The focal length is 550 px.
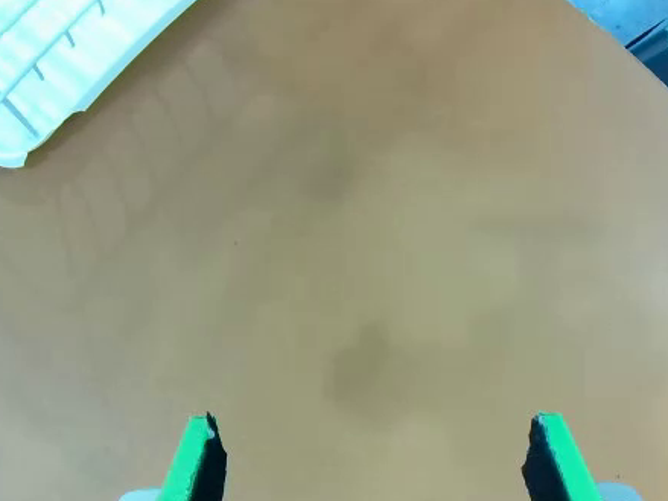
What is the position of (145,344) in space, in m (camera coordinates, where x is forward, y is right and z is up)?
(0.287, -0.104, -0.050)

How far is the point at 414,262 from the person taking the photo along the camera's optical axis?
1.009ft

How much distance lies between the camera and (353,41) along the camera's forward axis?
0.331 metres

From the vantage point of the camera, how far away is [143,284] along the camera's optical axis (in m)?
0.293

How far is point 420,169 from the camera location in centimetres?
31.8

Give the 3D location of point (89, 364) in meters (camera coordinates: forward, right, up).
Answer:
(0.282, -0.137, -0.061)

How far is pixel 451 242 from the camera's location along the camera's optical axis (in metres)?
0.312

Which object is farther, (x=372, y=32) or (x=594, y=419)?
(x=372, y=32)

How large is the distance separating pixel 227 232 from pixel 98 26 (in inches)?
6.60

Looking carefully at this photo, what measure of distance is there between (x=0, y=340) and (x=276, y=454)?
17.4cm

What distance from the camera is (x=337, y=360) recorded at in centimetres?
29.4

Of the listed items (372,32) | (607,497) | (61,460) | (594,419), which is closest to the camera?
(607,497)

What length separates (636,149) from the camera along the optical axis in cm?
33.6

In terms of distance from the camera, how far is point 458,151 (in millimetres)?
323

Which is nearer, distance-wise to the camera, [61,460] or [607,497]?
[607,497]

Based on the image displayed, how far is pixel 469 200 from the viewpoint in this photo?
317 millimetres

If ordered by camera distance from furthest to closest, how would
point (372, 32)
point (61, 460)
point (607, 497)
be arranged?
1. point (372, 32)
2. point (61, 460)
3. point (607, 497)

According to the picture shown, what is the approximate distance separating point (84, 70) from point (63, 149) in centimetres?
5.3

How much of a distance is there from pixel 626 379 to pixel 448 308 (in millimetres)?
127

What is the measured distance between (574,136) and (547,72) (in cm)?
4.8

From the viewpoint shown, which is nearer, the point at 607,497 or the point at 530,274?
the point at 607,497

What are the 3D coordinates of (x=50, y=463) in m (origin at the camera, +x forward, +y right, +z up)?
(0.269, -0.164, -0.116)

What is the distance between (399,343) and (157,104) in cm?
19.9
